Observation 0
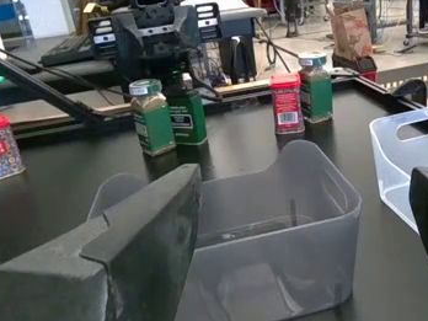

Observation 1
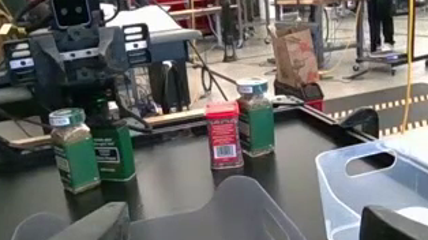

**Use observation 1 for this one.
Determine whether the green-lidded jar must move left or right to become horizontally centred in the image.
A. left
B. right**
B. right

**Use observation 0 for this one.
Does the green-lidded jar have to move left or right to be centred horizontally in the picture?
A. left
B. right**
B. right

